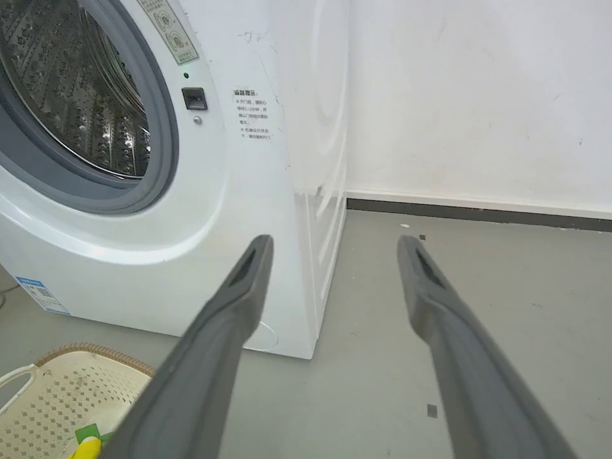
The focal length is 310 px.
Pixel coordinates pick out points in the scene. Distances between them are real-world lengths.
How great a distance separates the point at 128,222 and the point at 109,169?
5.45 inches

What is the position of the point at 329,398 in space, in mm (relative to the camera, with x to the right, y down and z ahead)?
(41, 299, 551)

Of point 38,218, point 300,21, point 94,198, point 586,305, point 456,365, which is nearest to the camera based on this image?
point 456,365

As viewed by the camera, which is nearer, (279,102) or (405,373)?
(279,102)

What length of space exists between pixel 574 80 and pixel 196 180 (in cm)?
78.9

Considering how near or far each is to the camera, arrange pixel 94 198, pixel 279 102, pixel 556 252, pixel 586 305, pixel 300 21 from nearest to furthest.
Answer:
pixel 279 102 < pixel 300 21 < pixel 94 198 < pixel 586 305 < pixel 556 252

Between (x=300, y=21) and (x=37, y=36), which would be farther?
(x=37, y=36)

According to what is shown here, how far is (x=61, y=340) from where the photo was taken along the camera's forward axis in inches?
27.03

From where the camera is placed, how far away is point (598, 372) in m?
0.526

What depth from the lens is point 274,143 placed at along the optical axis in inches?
12.28

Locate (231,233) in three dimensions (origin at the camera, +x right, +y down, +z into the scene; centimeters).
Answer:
(-9.6, 0.4, 40.7)

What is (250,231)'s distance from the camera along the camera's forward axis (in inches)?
15.64

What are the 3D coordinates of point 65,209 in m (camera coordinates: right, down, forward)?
(-0.370, -0.031, 0.498)

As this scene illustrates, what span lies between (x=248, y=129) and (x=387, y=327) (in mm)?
507

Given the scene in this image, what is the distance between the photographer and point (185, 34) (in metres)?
0.288

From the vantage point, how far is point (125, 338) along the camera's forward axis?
678 millimetres

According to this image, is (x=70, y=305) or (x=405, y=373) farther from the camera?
(x=70, y=305)

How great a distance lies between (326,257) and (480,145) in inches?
19.26

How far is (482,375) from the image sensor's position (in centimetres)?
6.1

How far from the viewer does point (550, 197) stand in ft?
2.554

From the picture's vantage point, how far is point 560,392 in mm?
510

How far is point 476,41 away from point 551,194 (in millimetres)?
444

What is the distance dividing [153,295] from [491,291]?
703mm
